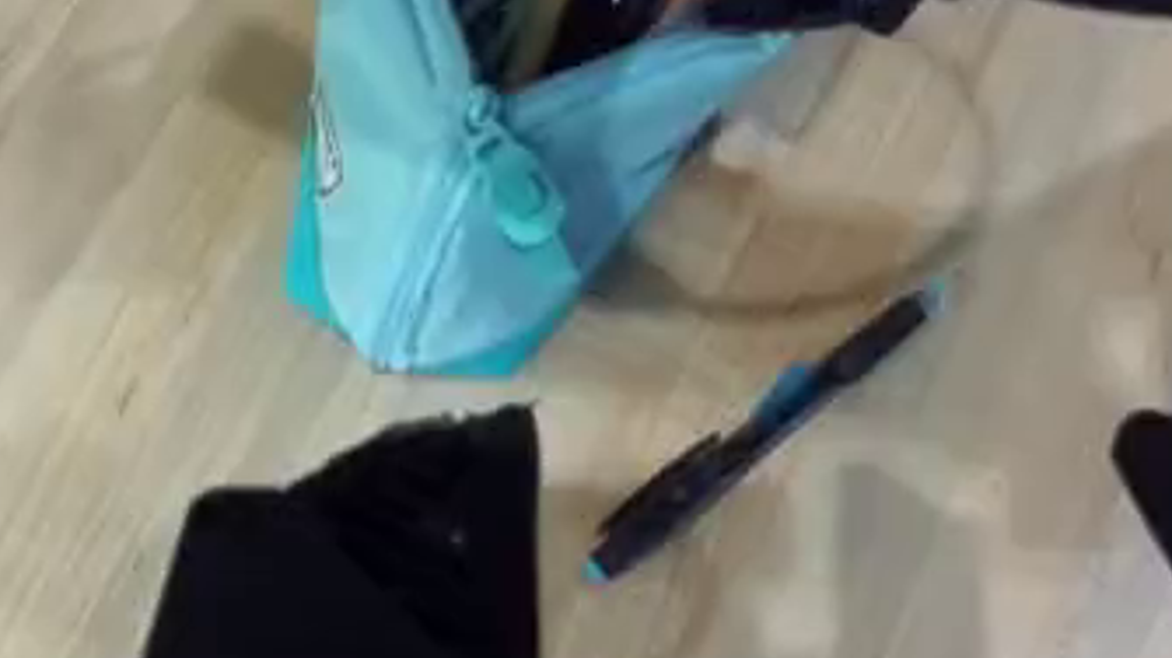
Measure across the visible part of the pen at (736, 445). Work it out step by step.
Real size ≈ 13.5 cm
Edges: (585, 575), (918, 291)
Apparent size = sqrt((918 - 585)^2 + (575 - 291)^2) = 438 px
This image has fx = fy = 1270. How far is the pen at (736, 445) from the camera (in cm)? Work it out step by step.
Distance = focal length * real size / apparent size = 1270 * 13.5 / 438 = 39.1 cm
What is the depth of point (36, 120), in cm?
40.8
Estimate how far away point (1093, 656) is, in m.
0.38
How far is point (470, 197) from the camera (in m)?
0.30
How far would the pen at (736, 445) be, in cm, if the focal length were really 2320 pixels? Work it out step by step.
Distance = focal length * real size / apparent size = 2320 * 13.5 / 438 = 71.5 cm
